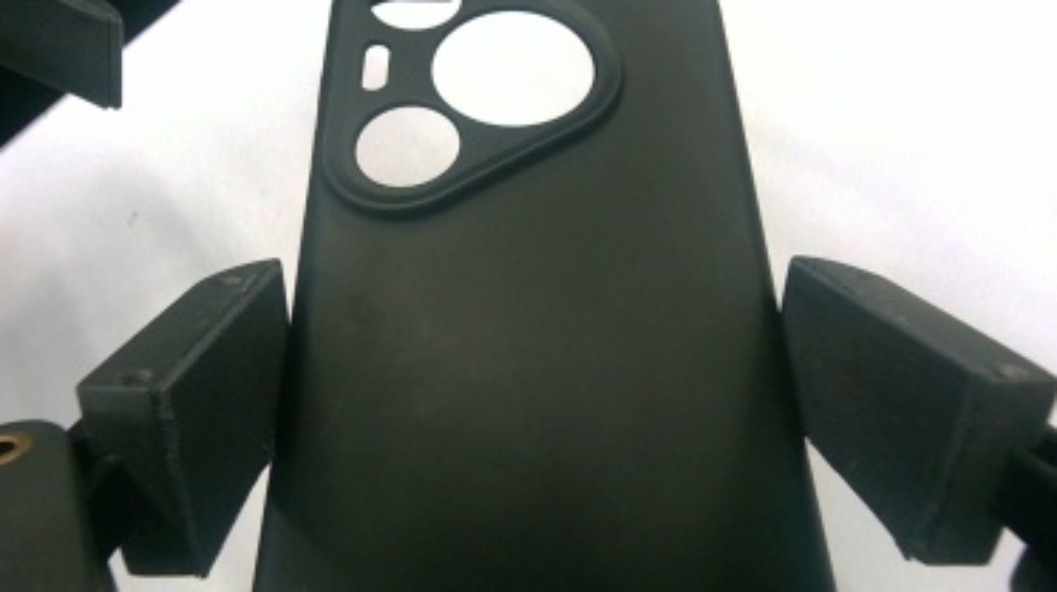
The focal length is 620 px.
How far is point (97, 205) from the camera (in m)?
0.314
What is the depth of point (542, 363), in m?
0.083
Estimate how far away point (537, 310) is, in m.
0.086
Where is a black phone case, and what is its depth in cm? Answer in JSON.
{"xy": [542, 480], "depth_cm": 7.7}
